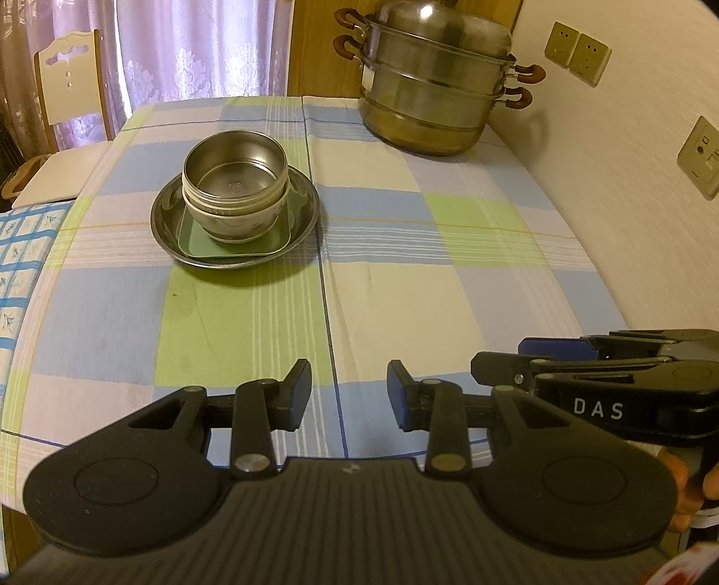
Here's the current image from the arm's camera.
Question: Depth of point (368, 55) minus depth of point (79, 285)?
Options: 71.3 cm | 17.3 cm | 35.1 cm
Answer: 17.3 cm

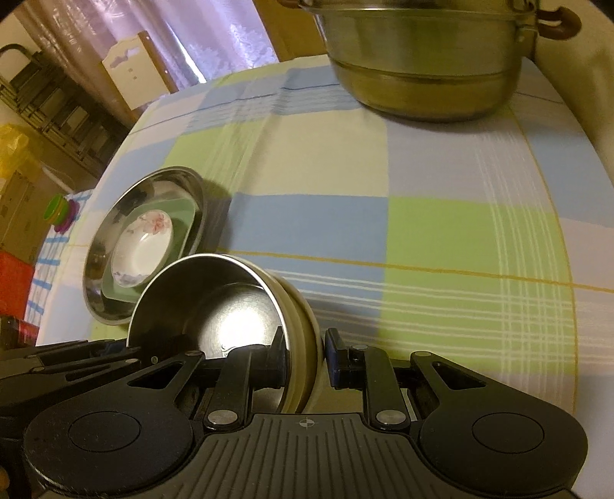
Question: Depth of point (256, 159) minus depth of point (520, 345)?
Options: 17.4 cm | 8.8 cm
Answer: 17.4 cm

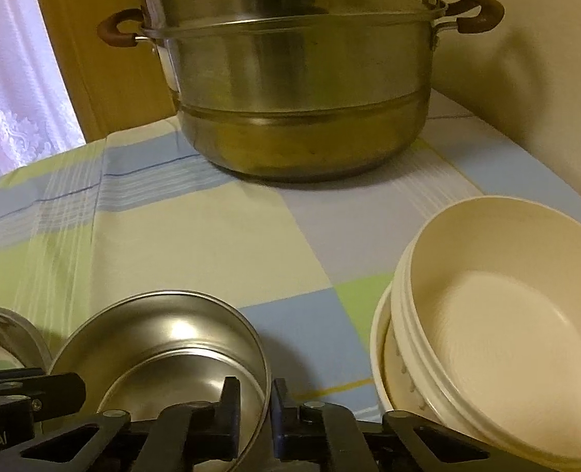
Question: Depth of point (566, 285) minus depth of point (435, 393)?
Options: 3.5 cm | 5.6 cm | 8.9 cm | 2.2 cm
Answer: 5.6 cm

